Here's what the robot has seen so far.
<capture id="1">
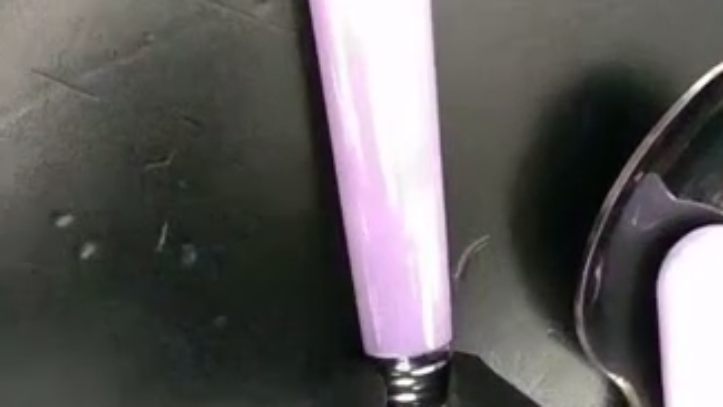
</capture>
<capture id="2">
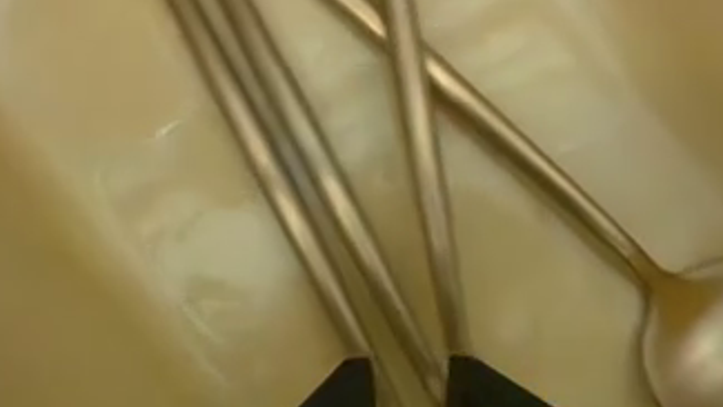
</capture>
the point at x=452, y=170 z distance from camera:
15.1 centimetres
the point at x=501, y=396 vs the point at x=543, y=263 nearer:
the point at x=501, y=396
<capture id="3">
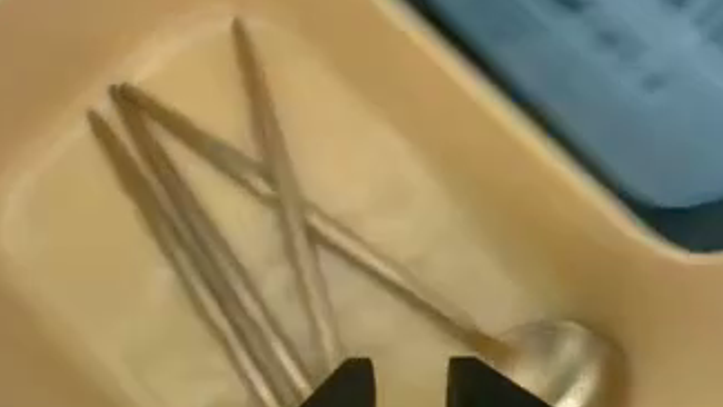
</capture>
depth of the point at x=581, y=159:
22.8 centimetres
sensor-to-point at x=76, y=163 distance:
22.0 centimetres
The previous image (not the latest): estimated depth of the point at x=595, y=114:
15.1 centimetres
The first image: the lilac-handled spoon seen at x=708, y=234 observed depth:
9.8 centimetres
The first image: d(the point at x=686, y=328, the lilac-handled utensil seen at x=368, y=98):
5.4 centimetres
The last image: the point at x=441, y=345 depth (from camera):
20.9 centimetres
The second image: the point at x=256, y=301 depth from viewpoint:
14.9 centimetres
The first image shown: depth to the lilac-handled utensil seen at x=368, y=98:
8.8 centimetres
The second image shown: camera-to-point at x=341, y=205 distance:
14.7 centimetres
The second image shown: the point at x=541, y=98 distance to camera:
15.1 centimetres
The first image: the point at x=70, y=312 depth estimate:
9.2 centimetres
